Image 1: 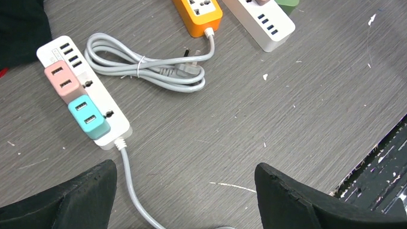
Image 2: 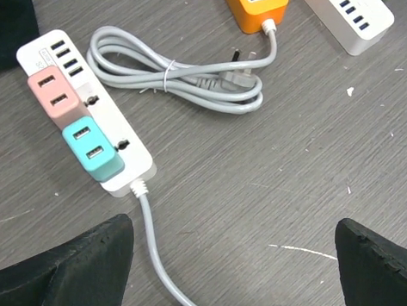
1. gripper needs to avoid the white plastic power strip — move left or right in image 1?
right
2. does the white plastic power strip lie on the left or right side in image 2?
left
